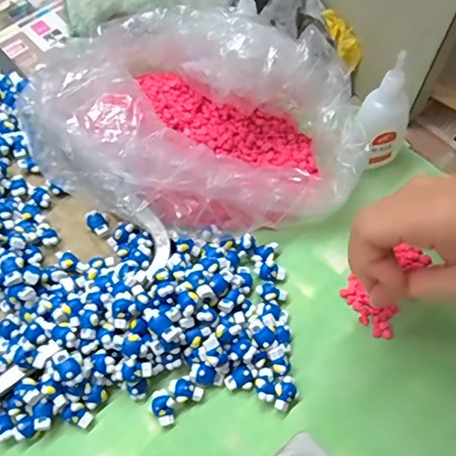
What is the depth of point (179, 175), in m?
0.306
